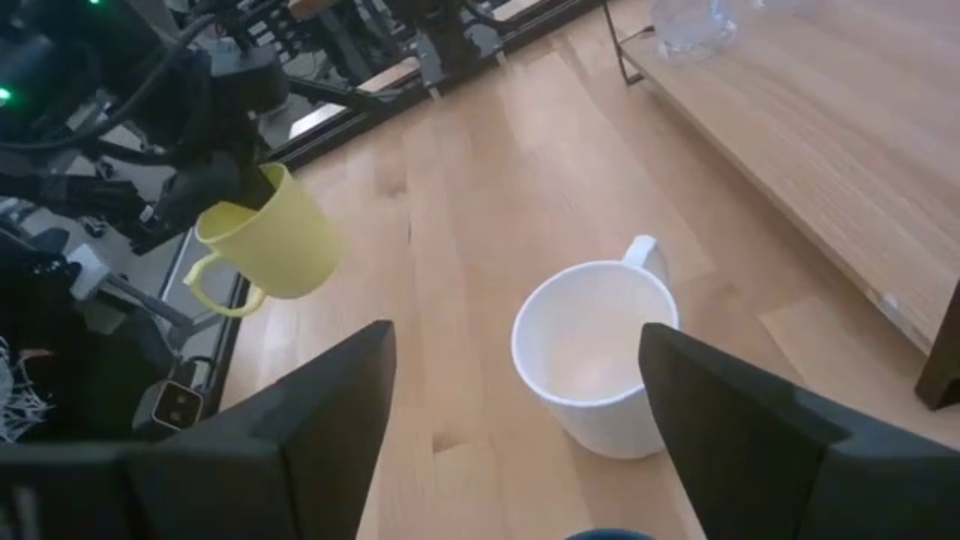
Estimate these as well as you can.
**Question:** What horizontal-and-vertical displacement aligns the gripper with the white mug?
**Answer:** right by 6.2 cm, down by 10.3 cm

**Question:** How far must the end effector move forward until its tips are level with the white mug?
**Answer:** 17.1 cm

